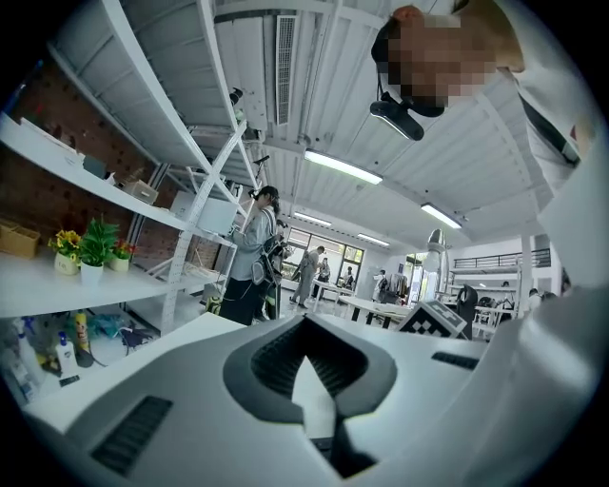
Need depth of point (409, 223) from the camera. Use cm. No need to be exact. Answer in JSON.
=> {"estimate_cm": 352}
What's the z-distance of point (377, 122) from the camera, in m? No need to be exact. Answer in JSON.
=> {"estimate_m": 1.39}
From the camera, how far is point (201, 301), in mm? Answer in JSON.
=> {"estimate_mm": 1598}
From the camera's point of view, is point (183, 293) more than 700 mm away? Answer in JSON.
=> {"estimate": true}
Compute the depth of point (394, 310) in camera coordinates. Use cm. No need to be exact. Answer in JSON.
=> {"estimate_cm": 145}
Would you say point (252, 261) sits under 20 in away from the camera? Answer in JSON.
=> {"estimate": false}
